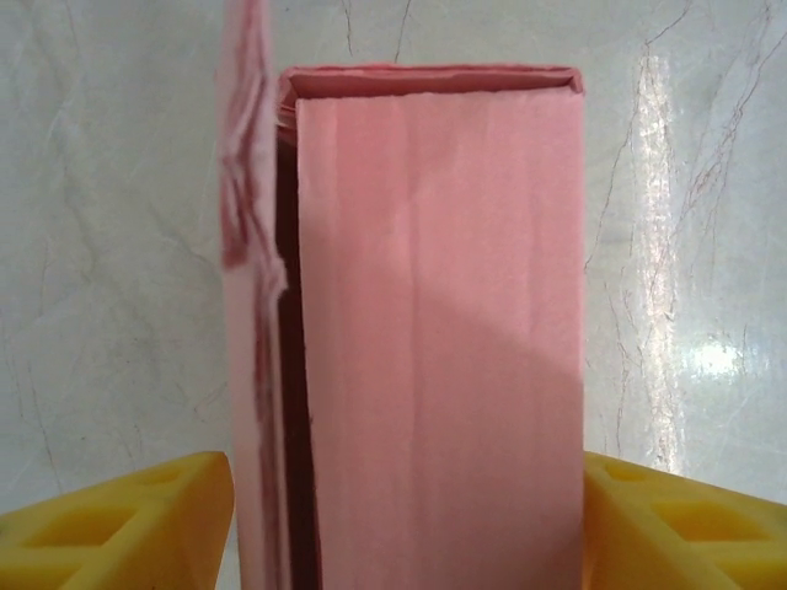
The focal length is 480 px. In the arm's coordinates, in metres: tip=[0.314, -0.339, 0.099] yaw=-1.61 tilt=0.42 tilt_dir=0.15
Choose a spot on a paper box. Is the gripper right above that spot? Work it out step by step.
Paper box: at (437, 332)
Where the gripper would land: (390, 479)
Gap right in the picture: about 0.009 m
Gap up in the picture: about 0.031 m
Picture right, in the arm's axes = (cos(yaw), sin(yaw)) = (cos(-1.61), sin(-1.61)) = (-0.039, -0.999)
Picture up, in the arm's axes = (-sin(yaw), cos(yaw)) = (0.999, -0.039)
Move = gap right * picture right + gap up * picture up = 0.009 * (-0.039, -0.999) + 0.031 * (0.999, -0.039) = (0.031, -0.010) m
Target = tip + move = (0.314, -0.339) + (0.031, -0.010) = (0.345, -0.349) m
Length of the move = sqrt(0.031^2 + (-0.010)^2) = 0.033 m
Lined up (within 0.02 m)? 0.033 >= 0.02, so no
